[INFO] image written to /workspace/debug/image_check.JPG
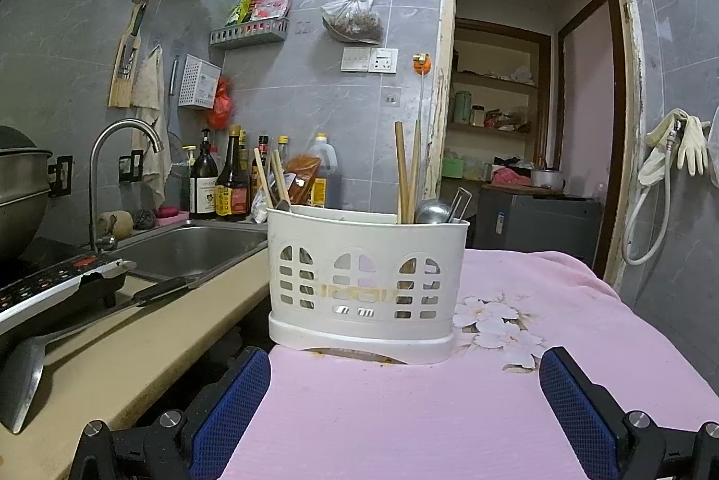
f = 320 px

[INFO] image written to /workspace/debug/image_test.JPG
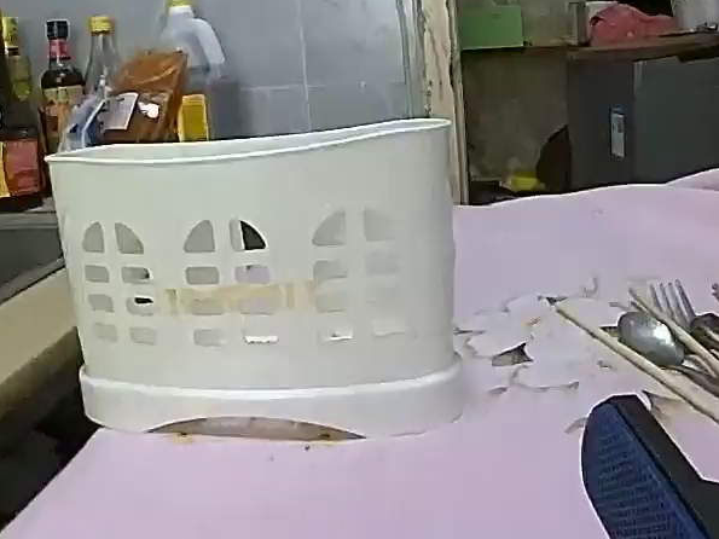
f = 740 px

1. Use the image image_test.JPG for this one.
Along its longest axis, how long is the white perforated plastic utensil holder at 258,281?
17 centimetres
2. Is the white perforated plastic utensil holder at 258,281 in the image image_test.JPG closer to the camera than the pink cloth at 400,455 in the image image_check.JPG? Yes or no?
no
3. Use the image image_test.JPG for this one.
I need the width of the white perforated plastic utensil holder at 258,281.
12 centimetres
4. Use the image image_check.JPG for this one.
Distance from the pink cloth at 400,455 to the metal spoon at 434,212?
22 centimetres
